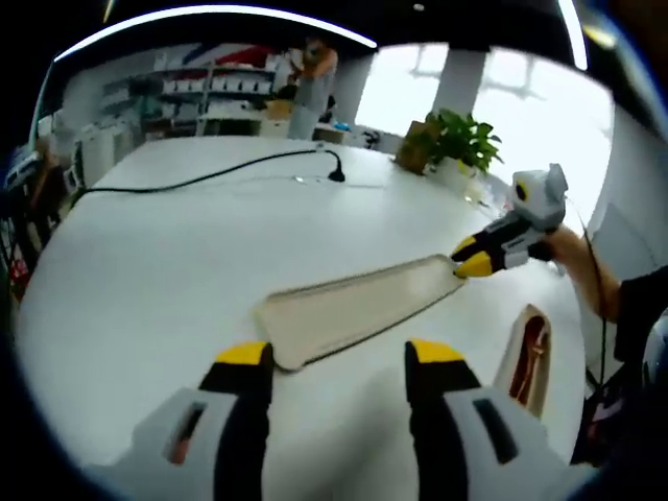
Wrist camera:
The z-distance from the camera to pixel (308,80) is 1295 mm.
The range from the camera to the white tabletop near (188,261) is 156 mm.
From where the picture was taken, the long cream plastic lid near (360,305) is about 171 mm away.
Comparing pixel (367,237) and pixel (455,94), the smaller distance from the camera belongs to pixel (367,237).
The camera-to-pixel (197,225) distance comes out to 199 mm.
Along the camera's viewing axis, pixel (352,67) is 3555 mm out.
